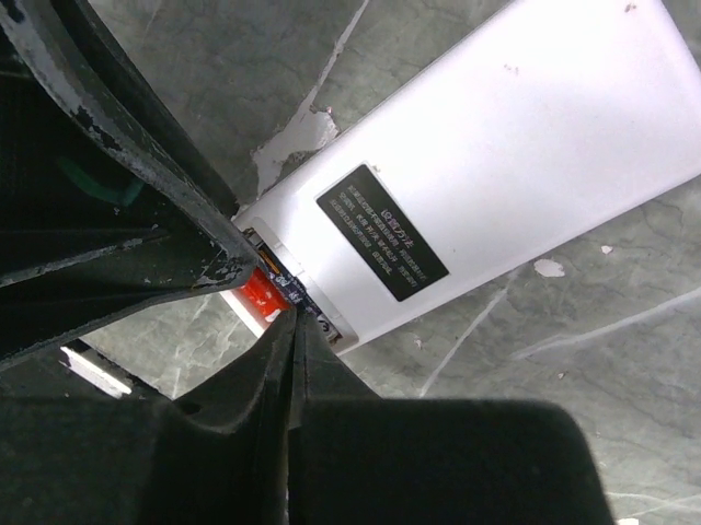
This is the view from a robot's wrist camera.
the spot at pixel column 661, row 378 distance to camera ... 15 centimetres.
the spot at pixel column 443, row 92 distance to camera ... 11 centimetres.
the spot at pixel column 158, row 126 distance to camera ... 11 centimetres.
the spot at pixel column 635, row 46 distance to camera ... 10 centimetres.
